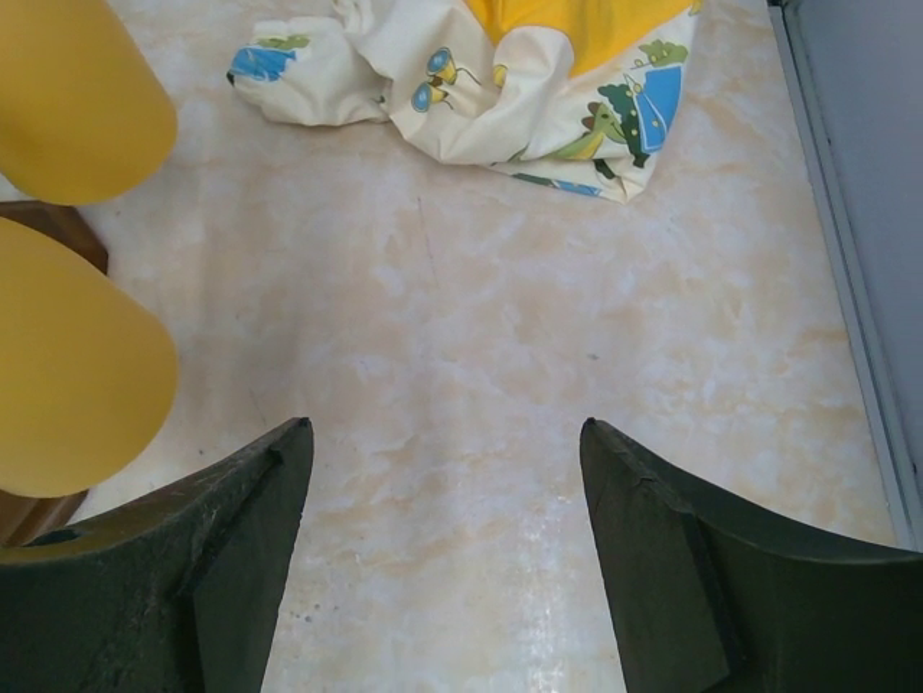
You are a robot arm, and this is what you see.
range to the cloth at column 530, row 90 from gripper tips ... 236 mm.
